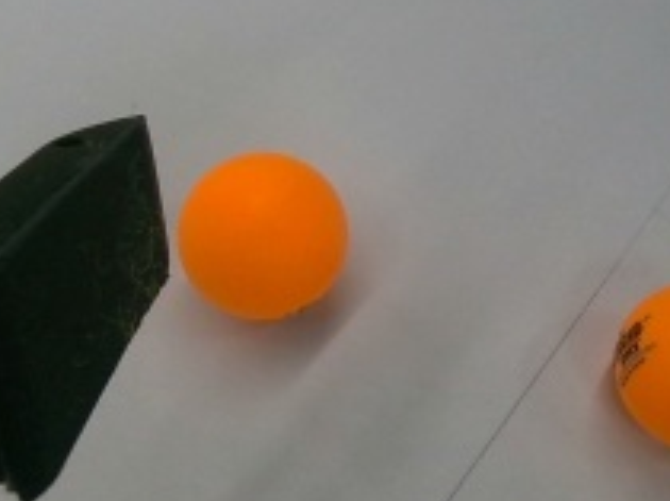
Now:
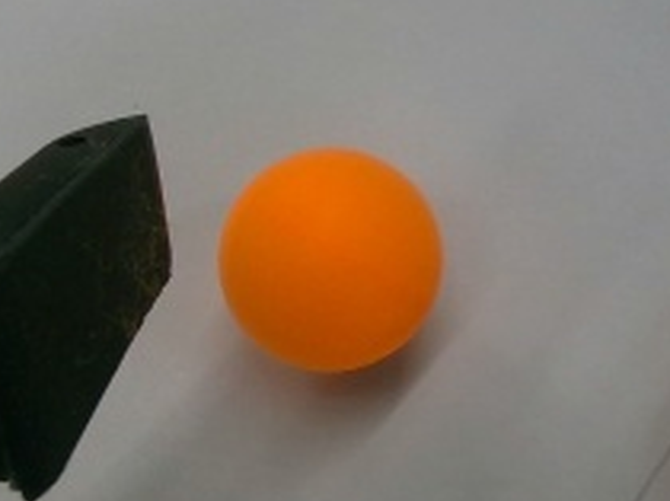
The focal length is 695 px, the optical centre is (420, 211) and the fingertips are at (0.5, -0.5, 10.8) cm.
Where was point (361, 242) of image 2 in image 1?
[283, 215]
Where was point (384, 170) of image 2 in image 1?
[306, 169]
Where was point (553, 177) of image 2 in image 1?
[447, 174]
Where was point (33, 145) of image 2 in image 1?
[29, 149]
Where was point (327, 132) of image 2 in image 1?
[267, 148]
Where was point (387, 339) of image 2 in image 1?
[307, 294]
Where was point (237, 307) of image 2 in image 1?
[189, 271]
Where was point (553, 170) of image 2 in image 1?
[447, 169]
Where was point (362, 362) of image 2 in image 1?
[286, 311]
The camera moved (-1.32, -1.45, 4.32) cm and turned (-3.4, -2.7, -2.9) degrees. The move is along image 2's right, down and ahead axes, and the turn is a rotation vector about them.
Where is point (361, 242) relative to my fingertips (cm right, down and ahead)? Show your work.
Match in image 1: (283, 215)
Lens distortion: small
Without the rotation = (283, 215) rotated by (3.4, 2.7, 2.9) degrees = (318, 168)
Disparity in y = 168 − 242 = -74 px
Pixels from centre = 168 − 211 = -43 px
Depth = (focal length × move down − pixels from centre × move ahead) / disparity = (695 × (-1.45) − (-43) × 4.32) / (-74) = (-1007.75 − (-185.76)) / (-74) = -821.99 / (-74) = 11.1 cm
Right of the camera = (x − centre x) × depth / focal length = (361 − 420) × 11.1 / 695 = -0.9 cm
Down from the camera = (y − centre y) × depth / focal length = (242 − 211) × 11.1 / 695 = 0.5 cm
Offset = (right, down, depth) − fingertips = (-0.9, 0.5, 11.1) − (0.5, -0.5, 10.8) = (-1.4, 1.0, 0.3) cm
Would the fingertips close on that exact spot? maybe
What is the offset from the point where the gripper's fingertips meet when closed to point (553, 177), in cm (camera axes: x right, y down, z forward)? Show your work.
Match in image 1: (447, 174)
Lens distortion: small
Without the rotation = (447, 174) rotated by (3.4, 2.7, 2.9) degrees = (483, 135)
Disparity in x = 483 − 553 = -70 px
Pixels from centre = 483 − 420 = 63 px
Depth = (focal length × move right − pixels from centre × move ahead) / disparity = (695 × (-1.32) − 63 × 4.32) / (-70) = (-917.4 − 272.16) / (-70) = -1189.56 / (-70) = 17.0 cm
Right of the camera = (x − centre x) × depth / focal length = (553 − 420) × 17.0 / 695 = 3.3 cm
Down from the camera = (y − centre y) × depth / focal length = (177 − 211) × 17.0 / 695 = -0.8 cm
Offset = (right, down, depth) − fingertips = (3.3, -0.8, 17.0) − (0.5, -0.5, 10.8) = (2.8, -0.3, 6.2) cm
Would the fingertips close on that exact spot? no
